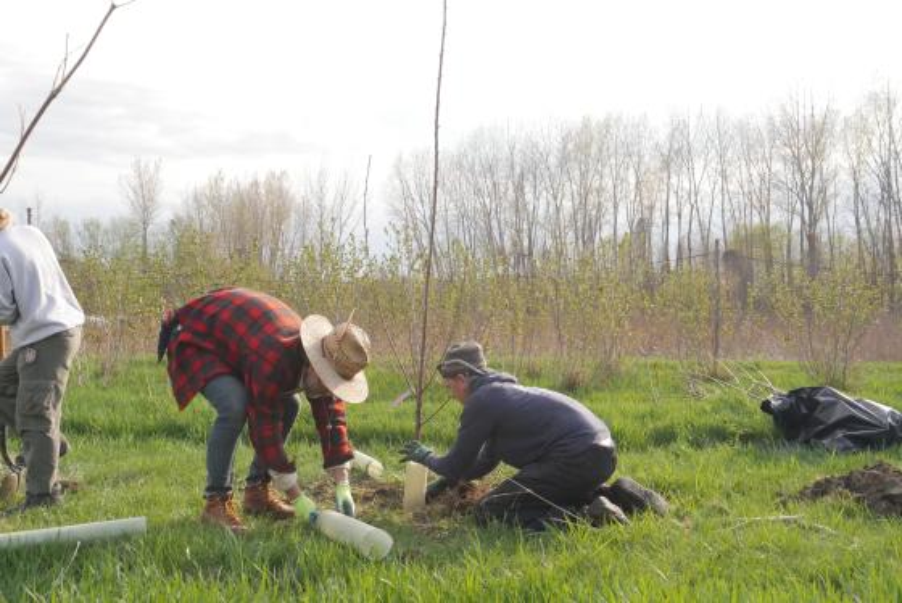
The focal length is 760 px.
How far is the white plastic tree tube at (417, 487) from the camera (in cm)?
425.6
